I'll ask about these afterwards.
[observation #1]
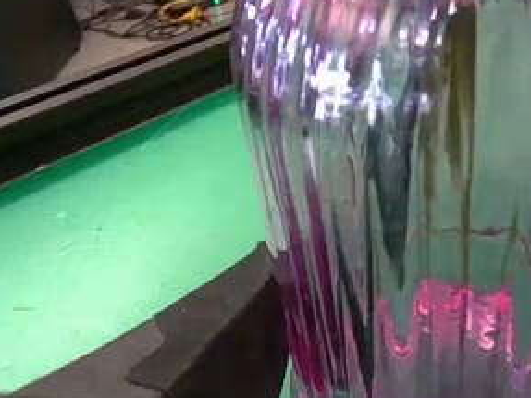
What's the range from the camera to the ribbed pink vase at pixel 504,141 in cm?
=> 5.5 cm.
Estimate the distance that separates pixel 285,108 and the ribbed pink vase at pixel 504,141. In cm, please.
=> 2.4 cm.
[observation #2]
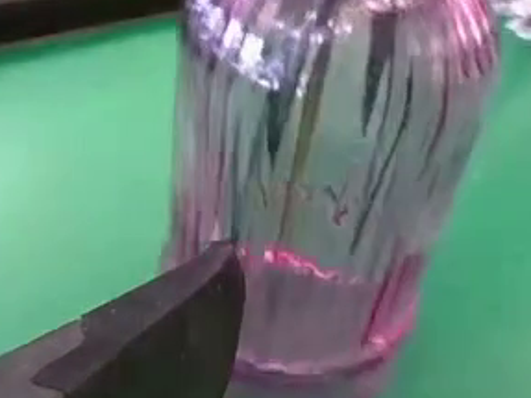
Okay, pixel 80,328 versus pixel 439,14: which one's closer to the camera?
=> Pixel 80,328.
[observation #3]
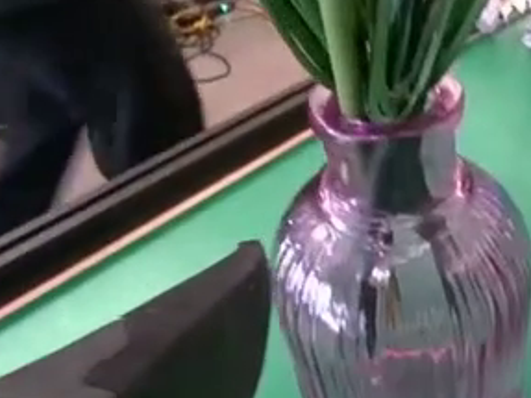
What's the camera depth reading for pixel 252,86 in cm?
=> 219.2 cm.
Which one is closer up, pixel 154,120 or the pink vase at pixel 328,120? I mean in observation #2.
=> The pink vase at pixel 328,120.
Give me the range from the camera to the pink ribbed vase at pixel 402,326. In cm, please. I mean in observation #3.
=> 11.6 cm.
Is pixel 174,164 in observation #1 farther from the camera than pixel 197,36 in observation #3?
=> No.
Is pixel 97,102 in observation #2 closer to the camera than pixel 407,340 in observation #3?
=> No.
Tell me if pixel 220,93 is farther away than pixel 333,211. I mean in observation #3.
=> Yes.
